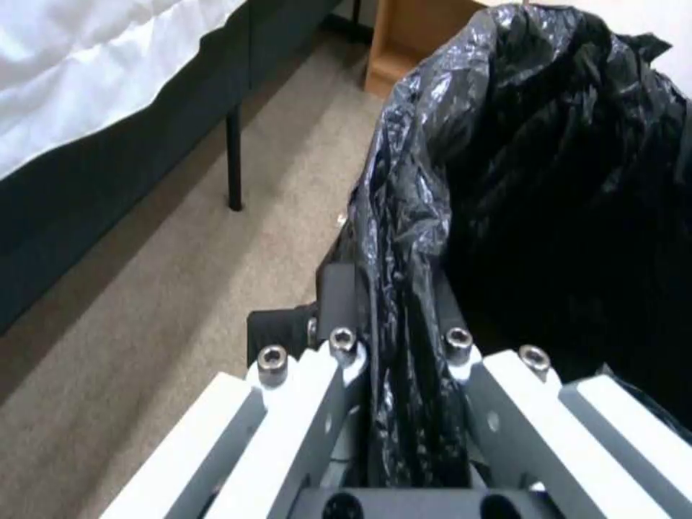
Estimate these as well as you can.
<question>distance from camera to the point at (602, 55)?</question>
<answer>It's about 16.2 centimeters away.</answer>
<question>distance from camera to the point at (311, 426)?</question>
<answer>It's about 7.2 centimeters away.</answer>
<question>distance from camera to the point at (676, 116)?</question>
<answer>It's about 16.7 centimeters away.</answer>
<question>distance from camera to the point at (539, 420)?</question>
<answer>It's about 6.6 centimeters away.</answer>
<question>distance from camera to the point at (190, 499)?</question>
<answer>It's about 6.2 centimeters away.</answer>
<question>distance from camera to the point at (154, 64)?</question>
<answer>It's about 26.2 centimeters away.</answer>
